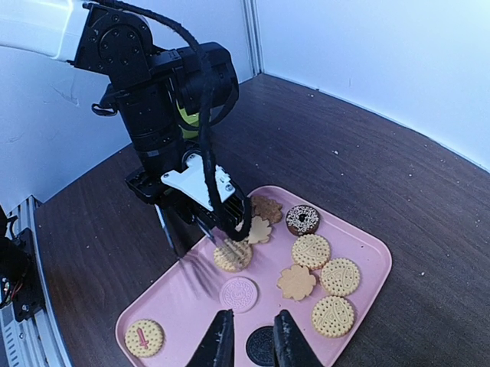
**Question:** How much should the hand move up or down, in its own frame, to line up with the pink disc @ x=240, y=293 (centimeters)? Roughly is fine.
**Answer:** down: 15 centimeters

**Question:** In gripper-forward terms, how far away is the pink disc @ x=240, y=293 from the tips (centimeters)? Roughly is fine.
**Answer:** 14 centimeters

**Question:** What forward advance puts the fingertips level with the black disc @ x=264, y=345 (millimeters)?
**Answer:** 81 millimeters

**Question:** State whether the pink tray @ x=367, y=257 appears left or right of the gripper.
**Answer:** right

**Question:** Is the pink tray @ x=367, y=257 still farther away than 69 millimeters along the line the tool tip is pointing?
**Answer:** yes

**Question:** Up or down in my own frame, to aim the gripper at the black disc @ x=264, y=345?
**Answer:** down

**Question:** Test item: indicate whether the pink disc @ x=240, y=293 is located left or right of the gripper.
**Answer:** left

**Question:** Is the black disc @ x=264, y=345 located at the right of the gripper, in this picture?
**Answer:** yes

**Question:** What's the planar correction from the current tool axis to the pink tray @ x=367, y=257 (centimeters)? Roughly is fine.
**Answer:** right: 15 centimeters, down: 12 centimeters

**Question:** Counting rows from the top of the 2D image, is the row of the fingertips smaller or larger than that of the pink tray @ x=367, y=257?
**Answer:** larger

